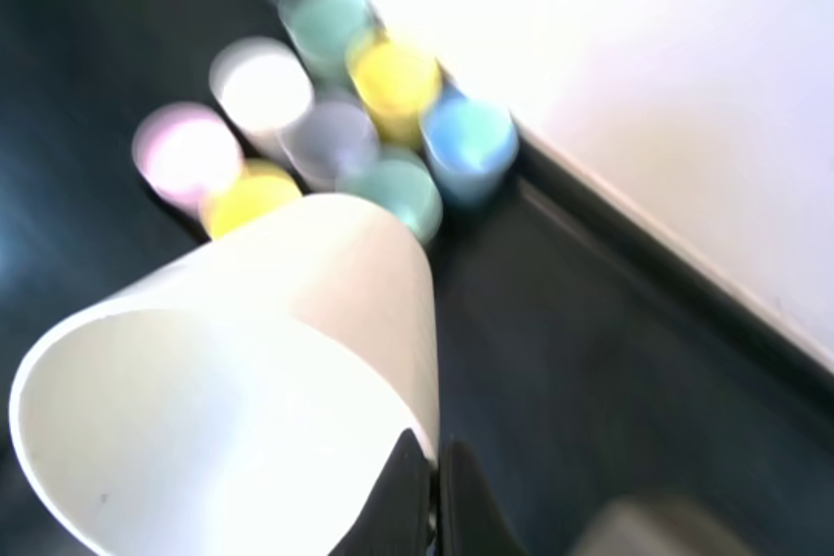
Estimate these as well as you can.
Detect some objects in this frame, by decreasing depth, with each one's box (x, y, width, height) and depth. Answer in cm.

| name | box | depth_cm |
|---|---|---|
| green cup | [278, 0, 96, 88] | 44.0 |
| yellow cup | [348, 31, 94, 117] | 42.9 |
| gray cup | [281, 99, 97, 93] | 41.8 |
| blue cup | [422, 96, 97, 112] | 41.7 |
| pink cup | [133, 102, 109, 116] | 41.6 |
| blue cup | [337, 148, 106, 96] | 40.6 |
| yellow cup | [201, 161, 100, 78] | 40.0 |

